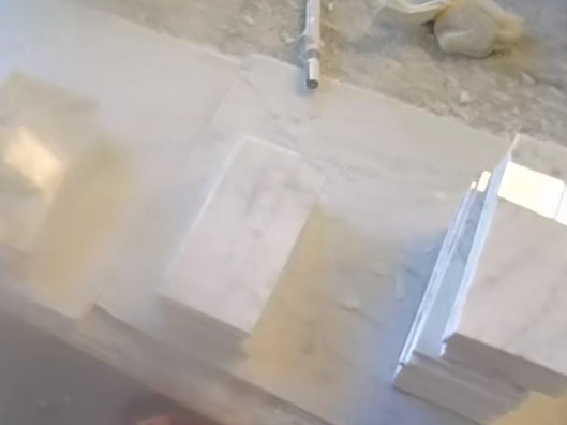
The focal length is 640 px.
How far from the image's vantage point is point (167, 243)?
1.663ft

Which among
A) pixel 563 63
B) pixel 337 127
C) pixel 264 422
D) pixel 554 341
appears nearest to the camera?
pixel 554 341

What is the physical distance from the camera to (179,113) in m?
0.611

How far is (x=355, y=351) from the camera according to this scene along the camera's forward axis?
0.511 metres

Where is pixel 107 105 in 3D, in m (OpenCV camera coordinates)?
(-0.173, -0.103, 0.617)

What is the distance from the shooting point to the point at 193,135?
0.593 metres

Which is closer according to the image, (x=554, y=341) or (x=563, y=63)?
(x=554, y=341)

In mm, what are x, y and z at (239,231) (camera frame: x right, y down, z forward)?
(-36, 16, 498)

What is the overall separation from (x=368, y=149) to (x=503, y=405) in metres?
0.251

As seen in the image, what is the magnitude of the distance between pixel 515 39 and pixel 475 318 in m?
0.363

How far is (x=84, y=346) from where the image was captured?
1.728 feet

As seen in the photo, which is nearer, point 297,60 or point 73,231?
point 73,231

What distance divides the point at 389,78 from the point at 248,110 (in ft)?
0.493

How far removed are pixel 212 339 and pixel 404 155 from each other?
9.40 inches

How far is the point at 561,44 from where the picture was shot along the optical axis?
0.678m

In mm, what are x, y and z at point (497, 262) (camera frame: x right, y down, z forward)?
(132, 32, 404)

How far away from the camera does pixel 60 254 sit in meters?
0.519

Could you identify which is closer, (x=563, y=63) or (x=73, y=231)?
(x=73, y=231)

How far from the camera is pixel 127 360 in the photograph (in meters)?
0.523

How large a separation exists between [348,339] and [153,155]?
0.790 feet

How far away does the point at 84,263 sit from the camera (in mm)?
517

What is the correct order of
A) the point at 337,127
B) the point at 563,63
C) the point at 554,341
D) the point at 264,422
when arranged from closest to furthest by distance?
the point at 554,341, the point at 264,422, the point at 337,127, the point at 563,63

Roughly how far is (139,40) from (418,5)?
0.937ft
